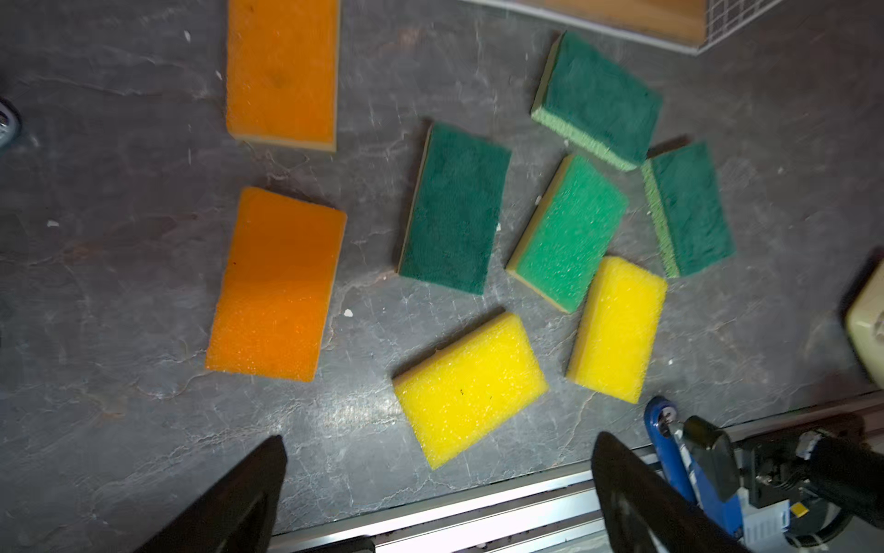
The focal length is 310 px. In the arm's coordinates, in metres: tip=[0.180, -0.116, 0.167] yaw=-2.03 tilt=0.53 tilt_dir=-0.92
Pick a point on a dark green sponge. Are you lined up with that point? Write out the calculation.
Dark green sponge: at (456, 206)
Going straight down, the gripper lands at: (384, 344)
Gap right in the picture ≈ 0.054 m
Gap up in the picture ≈ 0.103 m
Picture right, in the arm's axes = (cos(yaw), sin(yaw)) = (cos(-2.03), sin(-2.03)) = (-0.443, -0.896)
Picture up, in the arm's axes = (-sin(yaw), cos(yaw)) = (0.896, -0.443)
Move = gap right × picture right + gap up × picture up = 0.054 × (-0.443, -0.896) + 0.103 × (0.896, -0.443) = (0.068, -0.094) m
Target = tip + move = (0.180, -0.116) + (0.068, -0.094) = (0.248, -0.210) m
Length of the move = √(0.068² + (-0.094)²) = 0.116 m
Lined up (within 0.02 m)? 0.116 ≥ 0.02, so no
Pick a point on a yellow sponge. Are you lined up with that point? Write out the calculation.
Yellow sponge: at (474, 385)
Going straight down, the gripper lands at: (384, 344)
Gap right in the picture ≈ 0.068 m
Gap up in the picture ≈ -0.030 m
Picture right, in the arm's axes = (cos(yaw), sin(yaw)) = (cos(-2.03), sin(-2.03)) = (-0.443, -0.896)
Picture up, in the arm's axes = (-sin(yaw), cos(yaw)) = (0.896, -0.443)
Move = gap right × picture right + gap up × picture up = 0.068 × (-0.443, -0.896) + (-0.030) × (0.896, -0.443) = (-0.057, -0.048) m
Target = tip + move = (0.180, -0.116) + (-0.057, -0.048) = (0.123, -0.164) m
Length of the move = √((-0.057)² + (-0.048)²) = 0.075 m
Lined up (within 0.02 m)? 0.075 ≥ 0.02, so no
